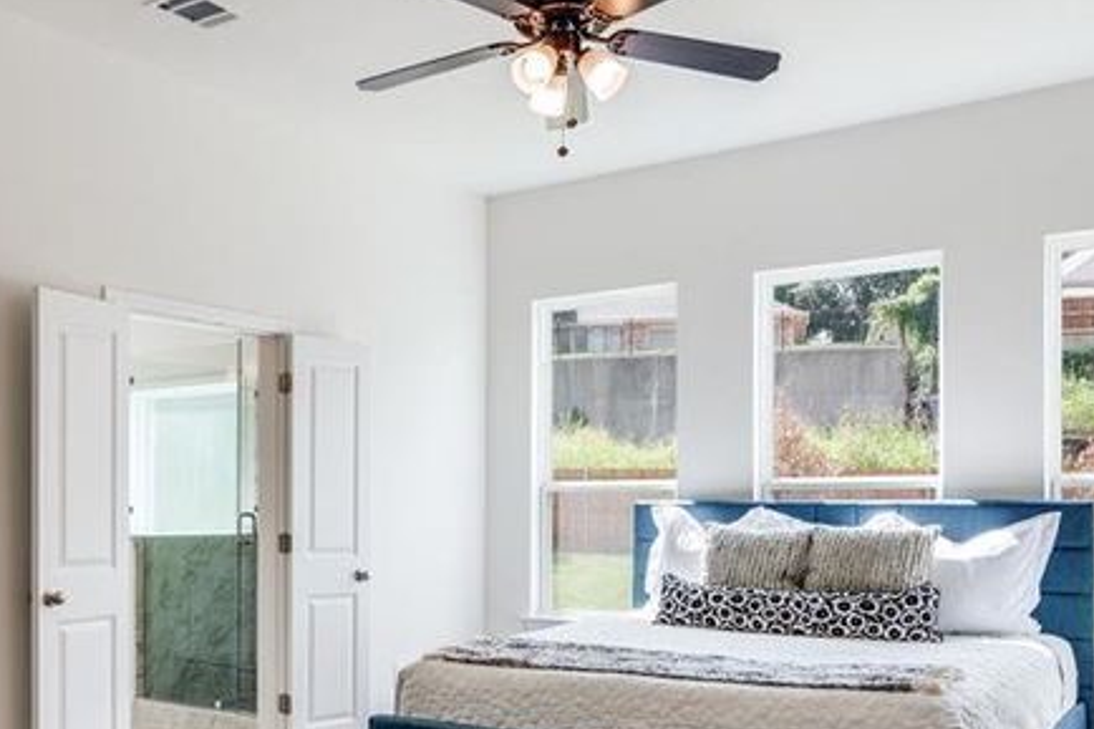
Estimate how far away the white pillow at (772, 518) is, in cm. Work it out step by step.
Opposite edges: (732, 522), (813, 524)
True size ≈ 37.2 cm
Size in the image = √((813 - 732)² + (524 - 522)²) = 81 px
Focal length ≈ 1140 px
Distance = focal length × true size / size in the image = 1140 × 37.2 / 81 = 523.6 cm
